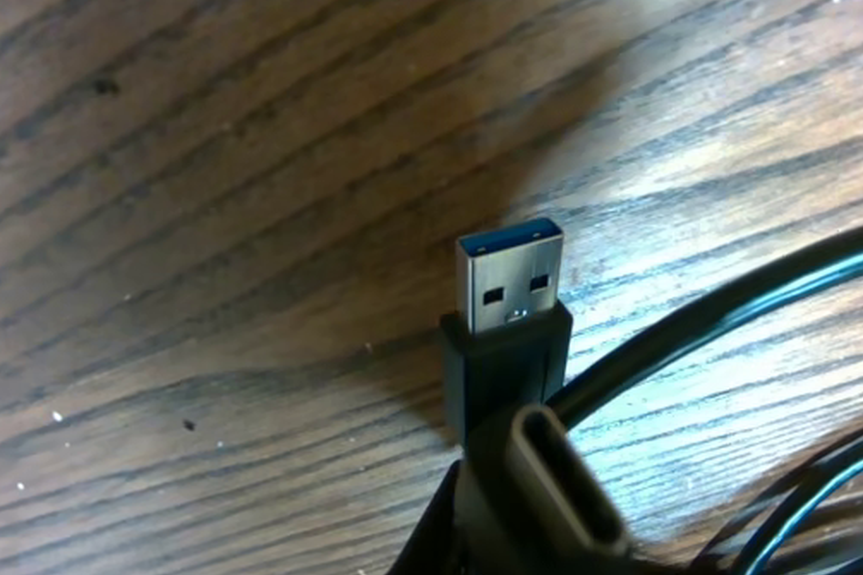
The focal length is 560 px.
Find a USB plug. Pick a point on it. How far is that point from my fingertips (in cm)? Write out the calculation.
Where the fingertips would meet: pixel (505, 492), depth ≈ 9.5 cm
USB plug: pixel (506, 326), depth ≈ 8.2 cm
Forward = object depth - fingertip depth = 8.2 - 9.5 = -1.3 cm
Right of the fingertips ≈ 0.0 cm
Down from the fingertips ≈ -2.9 cm
Total distance = sqrt(forward^2 + right^2 + down^2) = sqrt((-1.3)^2 + 0.0^2 + (-2.9)^2) = 3.2 cm
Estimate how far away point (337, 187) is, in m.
0.079
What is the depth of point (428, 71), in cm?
7.3
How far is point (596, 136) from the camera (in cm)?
7.9
